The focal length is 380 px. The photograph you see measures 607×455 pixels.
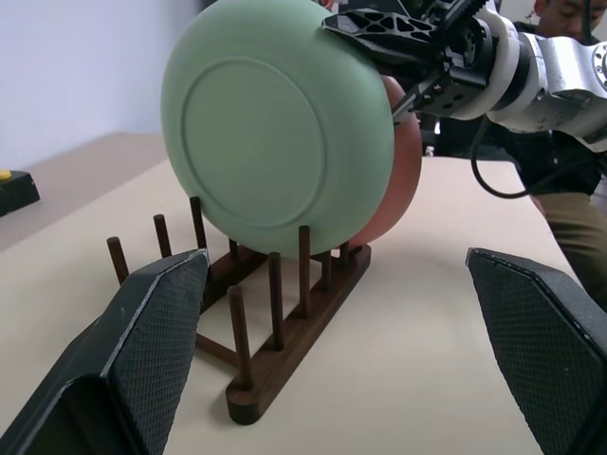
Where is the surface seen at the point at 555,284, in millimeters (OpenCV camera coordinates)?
(49, 11, 72)

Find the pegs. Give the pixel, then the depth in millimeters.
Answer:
(305, 257), 280 millimeters

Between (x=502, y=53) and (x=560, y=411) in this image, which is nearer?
(x=560, y=411)

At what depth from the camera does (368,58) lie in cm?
22.7

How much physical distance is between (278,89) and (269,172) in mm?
59

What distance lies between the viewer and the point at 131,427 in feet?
0.20

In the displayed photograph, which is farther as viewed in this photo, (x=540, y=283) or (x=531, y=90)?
(x=531, y=90)

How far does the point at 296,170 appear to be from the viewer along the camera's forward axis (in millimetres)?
256

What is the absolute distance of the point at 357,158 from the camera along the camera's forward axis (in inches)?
9.29

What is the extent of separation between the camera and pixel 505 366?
0.276 feet

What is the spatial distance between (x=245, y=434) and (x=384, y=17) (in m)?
0.27

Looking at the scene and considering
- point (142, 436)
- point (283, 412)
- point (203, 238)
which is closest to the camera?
point (142, 436)

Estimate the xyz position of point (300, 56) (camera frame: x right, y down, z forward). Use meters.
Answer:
(-0.002, -0.103, 0.219)

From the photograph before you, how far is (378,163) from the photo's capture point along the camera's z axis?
0.24 meters

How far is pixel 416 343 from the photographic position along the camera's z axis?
0.29m

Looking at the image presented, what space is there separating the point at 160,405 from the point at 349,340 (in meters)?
0.24

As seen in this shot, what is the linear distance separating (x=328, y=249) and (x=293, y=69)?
0.14 m

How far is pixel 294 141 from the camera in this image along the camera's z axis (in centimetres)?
24.7

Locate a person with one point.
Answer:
(569, 19)
